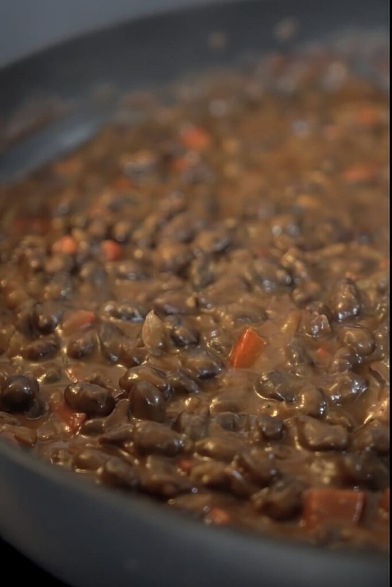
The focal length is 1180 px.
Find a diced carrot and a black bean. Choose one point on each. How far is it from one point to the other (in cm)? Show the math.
Diced carrot: at (333, 506), depth ≈ 25.3 cm
Black bean: at (159, 439), depth ≈ 26.4 cm
Difference in the image plane ≈ 4.0 cm
Depth difference = 26.4 − 25.3 = 1.1 cm
Total distance = √(difference in the image plane² + depth difference²) = √(4.0² + 1.1²) = 4.1 cm
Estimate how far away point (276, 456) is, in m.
0.266
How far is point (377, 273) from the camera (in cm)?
32.6
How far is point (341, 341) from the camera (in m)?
0.299
